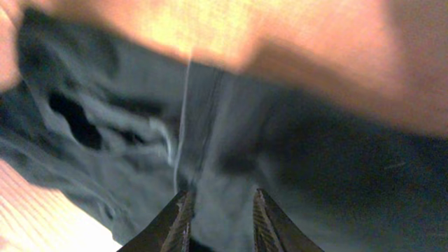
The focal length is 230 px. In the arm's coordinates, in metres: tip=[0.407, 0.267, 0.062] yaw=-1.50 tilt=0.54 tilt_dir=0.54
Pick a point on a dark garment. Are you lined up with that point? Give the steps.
Dark garment: at (124, 122)
Spot straight below the gripper: (246, 179)
Error right in the picture ~ -0.096 m
Error up in the picture ~ 0.041 m
Picture right, in the arm's axes = (cos(yaw), sin(yaw)) = (cos(-1.50), sin(-1.50)) = (0.071, -0.997)
Picture up, in the arm's axes = (-sin(yaw), cos(yaw)) = (0.997, 0.071)
Move = error right * picture right + error up * picture up = -0.096 * (0.071, -0.997) + 0.041 * (0.997, 0.071) = (0.034, 0.099) m
Goal = tip + move = (0.407, 0.267) + (0.034, 0.099) = (0.441, 0.366) m
Length of the move = sqrt(0.034**2 + 0.099**2) = 0.105 m
Lined up (within 0.02 m)? 0.105 >= 0.02, so no
